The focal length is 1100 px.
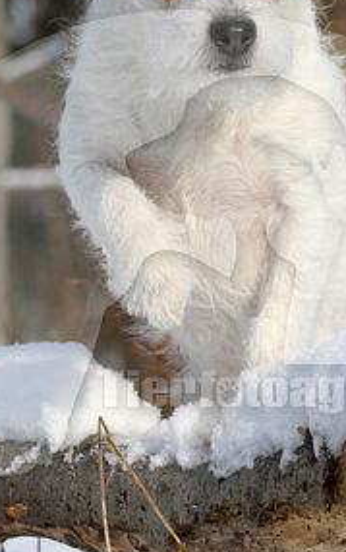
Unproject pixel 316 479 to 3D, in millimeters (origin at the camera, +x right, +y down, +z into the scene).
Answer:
(238, 337, 1822)

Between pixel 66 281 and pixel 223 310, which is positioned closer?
pixel 223 310

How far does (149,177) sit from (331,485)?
0.99 metres

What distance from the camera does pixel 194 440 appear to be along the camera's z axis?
204cm

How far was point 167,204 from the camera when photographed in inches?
100

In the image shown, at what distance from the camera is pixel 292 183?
8.09ft

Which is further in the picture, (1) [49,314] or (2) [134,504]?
(1) [49,314]

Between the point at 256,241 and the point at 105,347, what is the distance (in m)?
0.42

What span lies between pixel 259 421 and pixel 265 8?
865 mm

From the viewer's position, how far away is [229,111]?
242 centimetres

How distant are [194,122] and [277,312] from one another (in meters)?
0.45

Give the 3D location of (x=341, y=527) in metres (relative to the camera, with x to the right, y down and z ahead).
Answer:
(0.28, 0.43, 1.86)

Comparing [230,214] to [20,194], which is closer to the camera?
[230,214]

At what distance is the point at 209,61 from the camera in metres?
2.22

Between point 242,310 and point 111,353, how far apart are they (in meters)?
0.31

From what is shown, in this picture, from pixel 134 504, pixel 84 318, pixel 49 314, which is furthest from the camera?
pixel 49 314

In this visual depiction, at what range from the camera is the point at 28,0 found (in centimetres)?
1091

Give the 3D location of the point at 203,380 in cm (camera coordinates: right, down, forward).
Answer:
(7, 25, 260)

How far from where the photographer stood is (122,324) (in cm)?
255

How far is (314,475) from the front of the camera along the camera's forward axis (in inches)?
71.8

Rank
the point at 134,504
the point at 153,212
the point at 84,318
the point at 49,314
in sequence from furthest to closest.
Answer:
the point at 49,314
the point at 84,318
the point at 153,212
the point at 134,504

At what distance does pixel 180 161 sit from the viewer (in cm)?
249

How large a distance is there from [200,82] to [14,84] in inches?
29.9
